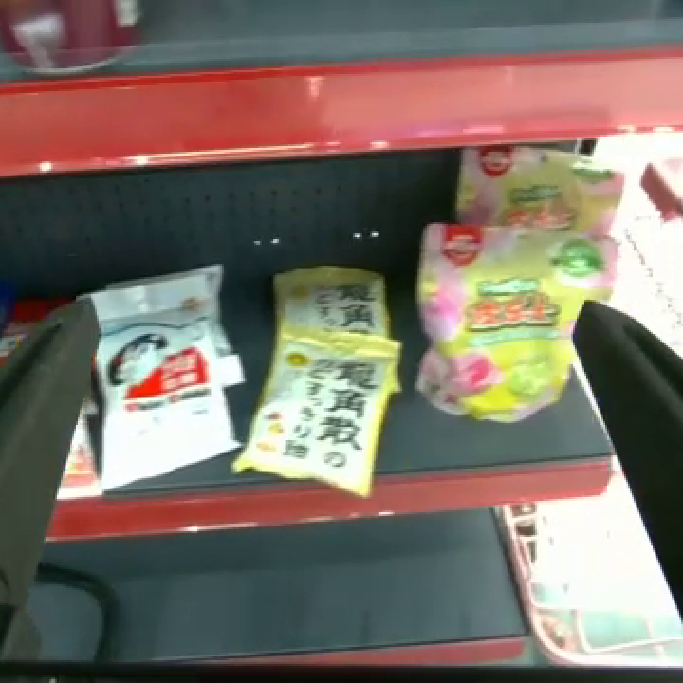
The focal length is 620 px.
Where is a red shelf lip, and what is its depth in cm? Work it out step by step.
Position in the image: (126, 122)
Edge pixels: (285, 66), (290, 155)
Apparent span = sqrt((290 - 285)^2 + (155 - 66)^2) = 89 px
Physical span ≈ 3.9 cm
Depth = focal length * physical span / apparent span = 620 * 3.9 / 89 = 27.2 cm
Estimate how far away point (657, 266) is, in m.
0.592
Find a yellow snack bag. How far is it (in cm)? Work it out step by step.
Position in the image: (332, 378)
Edge pixels: (264, 393), (379, 422)
Apparent span = sqrt((379 - 264)^2 + (422 - 393)^2) = 119 px
Physical span ≈ 12.1 cm
Depth = focal length * physical span / apparent span = 620 * 12.1 / 119 = 63.0 cm
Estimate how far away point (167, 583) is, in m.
0.933
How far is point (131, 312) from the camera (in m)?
0.681
